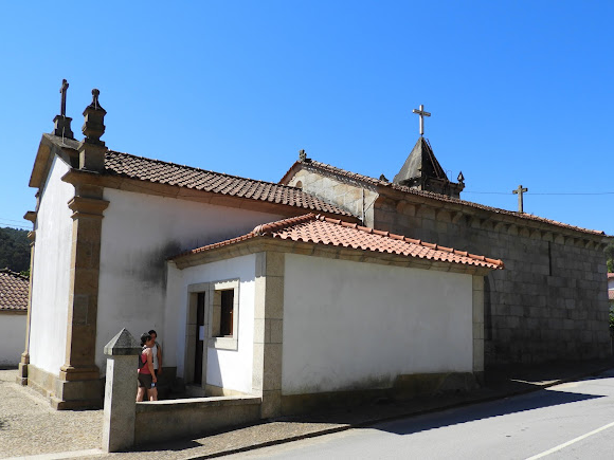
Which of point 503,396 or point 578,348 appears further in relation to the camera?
point 578,348

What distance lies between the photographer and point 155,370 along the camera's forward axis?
10077mm

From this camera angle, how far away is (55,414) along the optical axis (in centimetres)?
993

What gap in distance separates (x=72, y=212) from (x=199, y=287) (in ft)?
10.6

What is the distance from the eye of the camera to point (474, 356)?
12162 millimetres

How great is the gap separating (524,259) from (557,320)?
2510 mm

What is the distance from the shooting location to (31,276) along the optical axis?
16.2 metres

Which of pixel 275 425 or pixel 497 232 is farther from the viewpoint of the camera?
pixel 497 232

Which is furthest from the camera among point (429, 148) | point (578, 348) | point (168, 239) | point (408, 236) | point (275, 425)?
point (429, 148)

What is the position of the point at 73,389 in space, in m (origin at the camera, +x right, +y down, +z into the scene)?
(-4.40, 3.01, 10.44)

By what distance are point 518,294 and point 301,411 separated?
10309mm

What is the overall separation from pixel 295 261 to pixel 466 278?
15.1 feet

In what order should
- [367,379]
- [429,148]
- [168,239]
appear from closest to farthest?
[367,379], [168,239], [429,148]

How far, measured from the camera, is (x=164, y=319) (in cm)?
1193

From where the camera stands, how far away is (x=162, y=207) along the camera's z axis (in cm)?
1214

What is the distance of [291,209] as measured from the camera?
1405 centimetres

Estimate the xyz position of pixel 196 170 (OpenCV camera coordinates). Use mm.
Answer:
(-2955, -1583, 14744)

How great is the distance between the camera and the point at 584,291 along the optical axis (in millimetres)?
19416

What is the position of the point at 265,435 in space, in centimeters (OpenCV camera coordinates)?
(-61, 300, 804)

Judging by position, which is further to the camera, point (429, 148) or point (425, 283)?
point (429, 148)

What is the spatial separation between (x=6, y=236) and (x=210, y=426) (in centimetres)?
4701

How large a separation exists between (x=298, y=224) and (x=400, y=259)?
2.15 m

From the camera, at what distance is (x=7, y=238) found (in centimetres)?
4760
